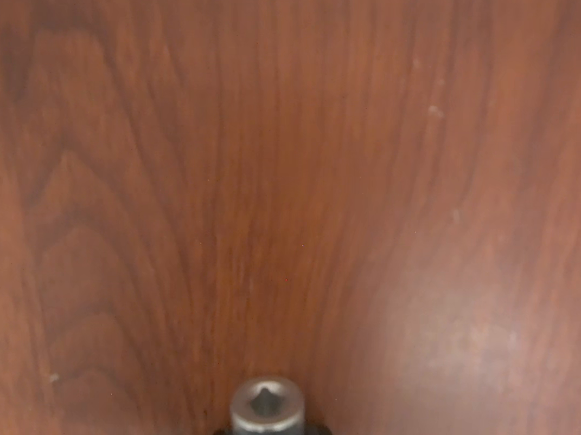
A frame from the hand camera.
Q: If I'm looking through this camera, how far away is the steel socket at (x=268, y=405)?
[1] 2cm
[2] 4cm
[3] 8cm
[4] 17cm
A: 3
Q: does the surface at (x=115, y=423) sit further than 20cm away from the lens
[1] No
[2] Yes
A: 1
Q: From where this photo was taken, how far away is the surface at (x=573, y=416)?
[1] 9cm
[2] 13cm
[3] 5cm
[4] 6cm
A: 1
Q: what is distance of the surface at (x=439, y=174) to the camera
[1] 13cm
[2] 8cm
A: 2
